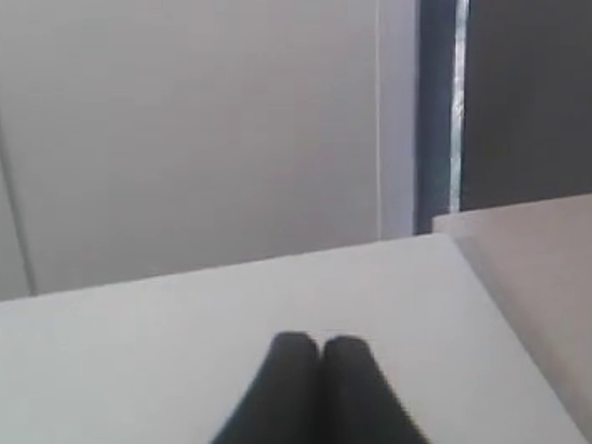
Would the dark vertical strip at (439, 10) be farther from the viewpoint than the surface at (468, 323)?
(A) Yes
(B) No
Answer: A
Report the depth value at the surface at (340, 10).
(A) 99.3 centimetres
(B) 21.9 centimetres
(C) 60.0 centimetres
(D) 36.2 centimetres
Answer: A
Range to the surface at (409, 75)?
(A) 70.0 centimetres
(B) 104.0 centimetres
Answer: B
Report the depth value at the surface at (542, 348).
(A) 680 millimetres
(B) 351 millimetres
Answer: A
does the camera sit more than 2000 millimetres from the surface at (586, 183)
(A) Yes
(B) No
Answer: B
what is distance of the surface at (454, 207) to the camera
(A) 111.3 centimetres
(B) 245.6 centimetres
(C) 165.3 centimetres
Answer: A
